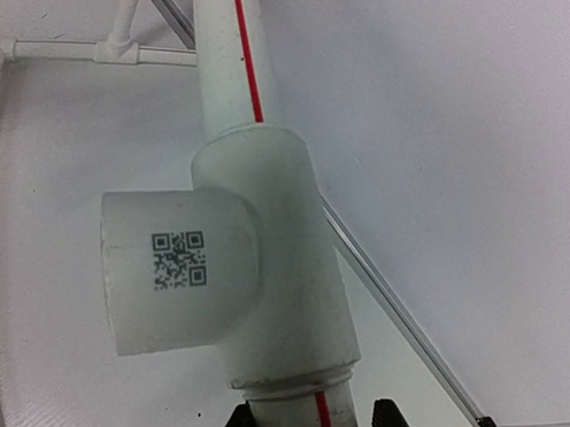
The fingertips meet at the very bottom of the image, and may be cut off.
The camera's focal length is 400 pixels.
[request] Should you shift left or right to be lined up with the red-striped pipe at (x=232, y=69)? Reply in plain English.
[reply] For the red-striped pipe at (x=232, y=69), it's left.
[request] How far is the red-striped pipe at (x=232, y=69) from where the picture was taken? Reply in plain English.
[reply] 11.1 cm.
